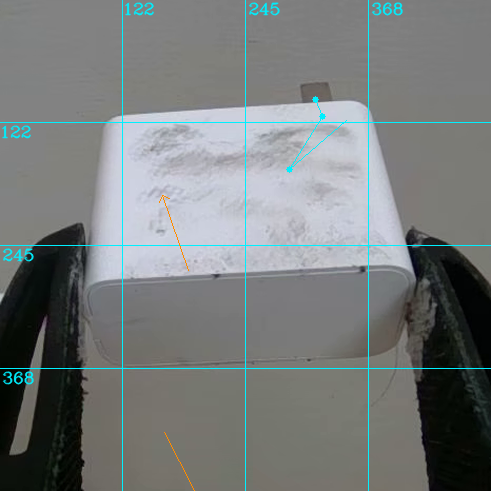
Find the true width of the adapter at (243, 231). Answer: I'd say 55 mm.
